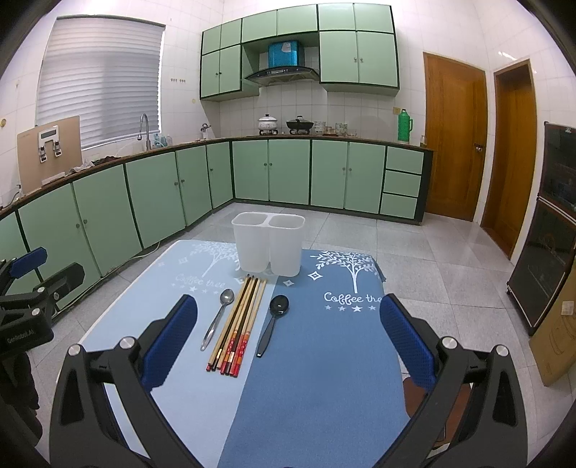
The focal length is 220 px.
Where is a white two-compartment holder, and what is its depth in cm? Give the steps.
Position in the image: (273, 238)
Edge pixels: (235, 239), (301, 246)
Size in the image = sqrt((301 - 235)**2 + (246 - 239)**2) = 66 px
True size ~ 14.4 cm
Distance = focal length * true size / size in the image = 220 * 14.4 / 66 = 48.0 cm
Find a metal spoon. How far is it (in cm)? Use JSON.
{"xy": [226, 296], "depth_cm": 42.1}
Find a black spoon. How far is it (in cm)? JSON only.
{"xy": [279, 304], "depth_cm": 39.7}
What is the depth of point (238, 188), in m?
2.547
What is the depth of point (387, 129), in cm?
215.7
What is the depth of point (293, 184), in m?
2.292
